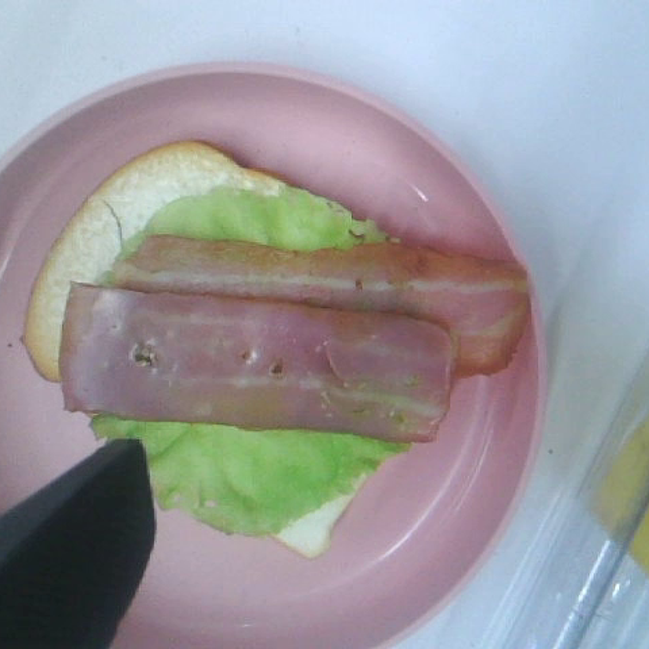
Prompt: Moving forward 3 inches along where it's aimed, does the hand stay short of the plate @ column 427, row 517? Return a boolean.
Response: true

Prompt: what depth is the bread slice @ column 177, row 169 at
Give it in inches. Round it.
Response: Roughly 9 inches.

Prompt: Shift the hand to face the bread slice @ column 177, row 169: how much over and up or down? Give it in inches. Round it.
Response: Move the gripper 3 inches left and 1 inch up.

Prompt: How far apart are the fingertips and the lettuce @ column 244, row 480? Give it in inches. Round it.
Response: It measures 5 inches.

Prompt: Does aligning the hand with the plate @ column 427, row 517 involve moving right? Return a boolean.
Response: true

